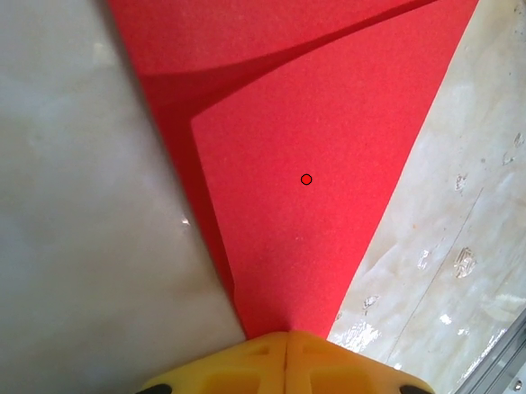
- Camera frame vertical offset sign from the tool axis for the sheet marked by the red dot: up
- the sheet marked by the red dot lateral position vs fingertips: right by 0.2 in
